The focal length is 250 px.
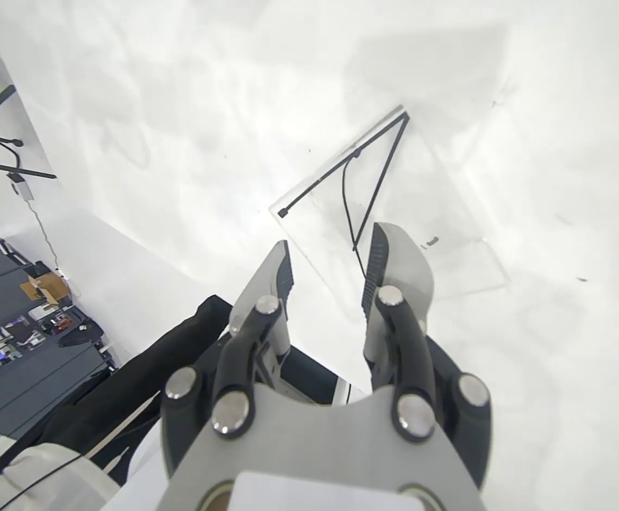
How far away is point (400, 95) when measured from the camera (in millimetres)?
116

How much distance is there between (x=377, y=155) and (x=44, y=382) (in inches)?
216.21

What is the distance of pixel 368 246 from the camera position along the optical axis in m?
0.171

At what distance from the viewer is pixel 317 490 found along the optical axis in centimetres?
5.0

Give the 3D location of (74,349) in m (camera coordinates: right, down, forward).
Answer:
(-3.538, 1.402, 4.022)

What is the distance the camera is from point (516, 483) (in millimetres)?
228

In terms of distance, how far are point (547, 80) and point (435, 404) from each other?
13.2 centimetres

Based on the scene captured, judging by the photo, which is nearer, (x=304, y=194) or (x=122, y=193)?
(x=304, y=194)

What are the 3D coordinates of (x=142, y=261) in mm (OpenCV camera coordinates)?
(-1439, 42, 2213)

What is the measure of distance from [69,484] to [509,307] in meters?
0.786

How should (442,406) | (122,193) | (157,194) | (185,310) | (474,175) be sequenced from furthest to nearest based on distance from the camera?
(185,310) → (122,193) → (157,194) → (474,175) → (442,406)

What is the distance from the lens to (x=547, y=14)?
0.080 m

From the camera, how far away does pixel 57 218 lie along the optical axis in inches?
101.58

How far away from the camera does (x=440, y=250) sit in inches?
5.79

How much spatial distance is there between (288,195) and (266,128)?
0.158ft

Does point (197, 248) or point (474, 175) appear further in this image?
point (197, 248)

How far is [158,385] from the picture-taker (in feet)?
2.417

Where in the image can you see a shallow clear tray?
[462, 245]
